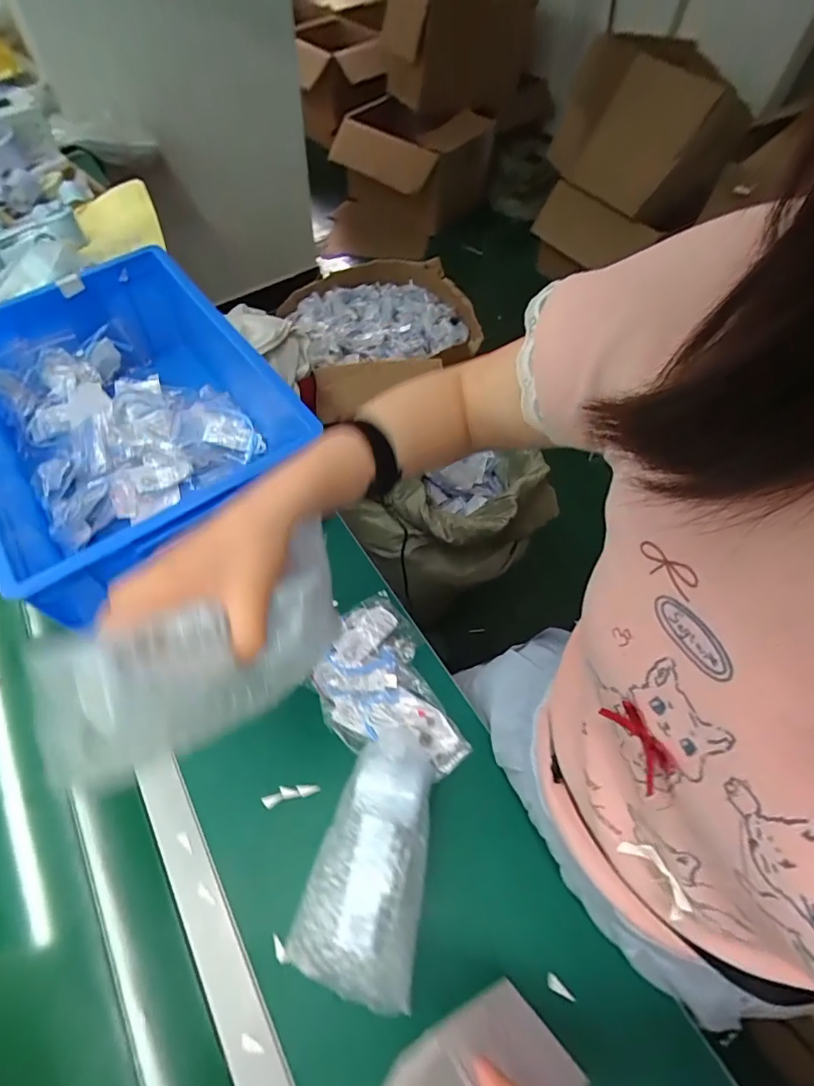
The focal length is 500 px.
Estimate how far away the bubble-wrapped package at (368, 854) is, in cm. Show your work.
Endpoints: (389, 728), (357, 1005)
Physical size ~ 25.3 cm
Apparent size = sqrt((389 - 357)**2 + (1005 - 728)**2) = 279 px
Depth = focal length * physical size / apparent size = 500 * 25.3 / 279 = 45.3 cm
